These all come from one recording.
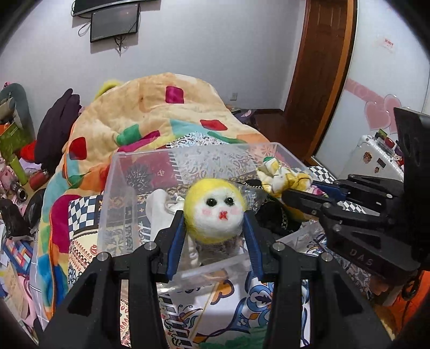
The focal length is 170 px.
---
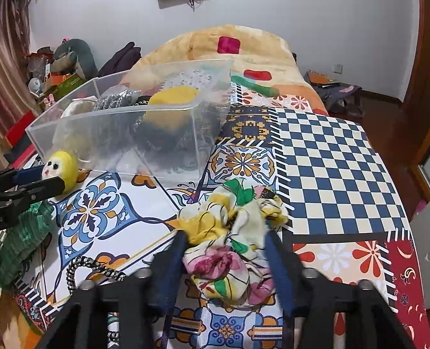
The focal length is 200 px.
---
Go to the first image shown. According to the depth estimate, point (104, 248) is 9.0cm from the camera.
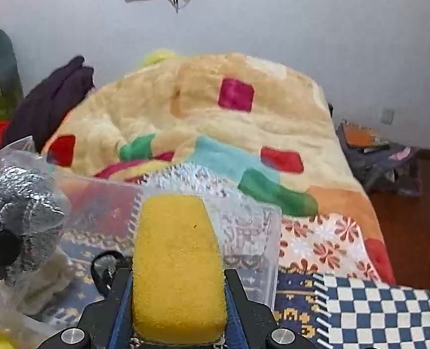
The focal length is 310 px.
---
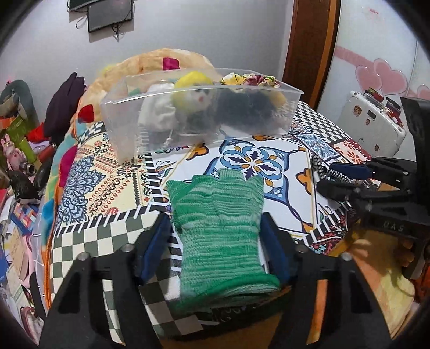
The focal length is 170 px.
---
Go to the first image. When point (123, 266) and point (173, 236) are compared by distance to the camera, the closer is point (123, 266).
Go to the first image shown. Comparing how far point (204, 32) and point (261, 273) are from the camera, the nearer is point (261, 273).
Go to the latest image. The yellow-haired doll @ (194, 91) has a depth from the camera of 14.7cm.
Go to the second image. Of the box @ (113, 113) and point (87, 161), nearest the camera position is the box @ (113, 113).
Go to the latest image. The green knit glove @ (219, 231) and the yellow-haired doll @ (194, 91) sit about 12.8cm from each other.
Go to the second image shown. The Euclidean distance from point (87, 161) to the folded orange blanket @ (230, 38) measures 71.0cm.
